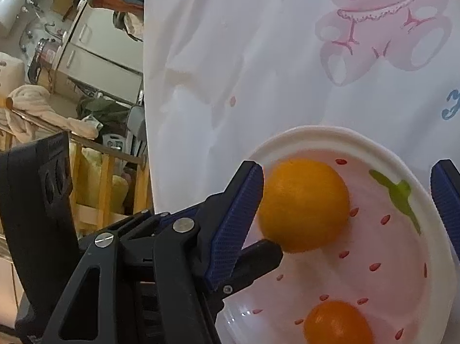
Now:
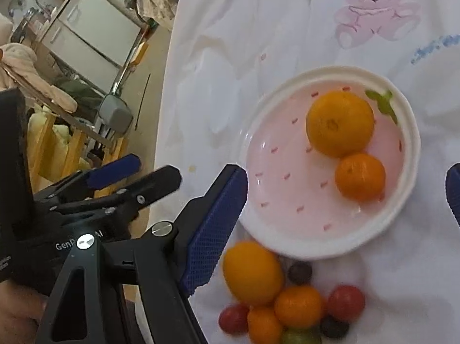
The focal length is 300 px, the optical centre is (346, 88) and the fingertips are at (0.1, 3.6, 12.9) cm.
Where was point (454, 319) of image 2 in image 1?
out of view
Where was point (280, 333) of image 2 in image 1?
out of view
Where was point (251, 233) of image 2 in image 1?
out of view
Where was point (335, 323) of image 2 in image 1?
out of view
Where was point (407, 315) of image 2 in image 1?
out of view
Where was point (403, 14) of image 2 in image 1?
[423, 16]
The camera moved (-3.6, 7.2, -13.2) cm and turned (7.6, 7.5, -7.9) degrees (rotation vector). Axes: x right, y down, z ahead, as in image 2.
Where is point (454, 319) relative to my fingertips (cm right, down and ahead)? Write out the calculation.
Match in image 1: out of view, so can't triangulate
Estimated depth ≈ 15.2 cm
Right of the camera ≈ 7.5 cm
Down from the camera ≈ 16.1 cm
From the fingertips = (right, down, depth) − fingertips = (7.5, 16.1, 15.2) − (0.1, 3.6, 12.9) = (7.4, 12.5, 2.3) cm
Between the fingers? no
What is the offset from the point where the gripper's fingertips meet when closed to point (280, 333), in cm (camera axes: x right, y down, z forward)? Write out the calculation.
Match in image 1: out of view, so can't triangulate
Estimated depth ≈ 18.5 cm
Right of the camera ≈ -5.6 cm
Down from the camera ≈ 20.7 cm
From the fingertips = (right, down, depth) − fingertips = (-5.6, 20.7, 18.5) − (0.1, 3.6, 12.9) = (-5.7, 17.1, 5.6) cm
Between the fingers? no
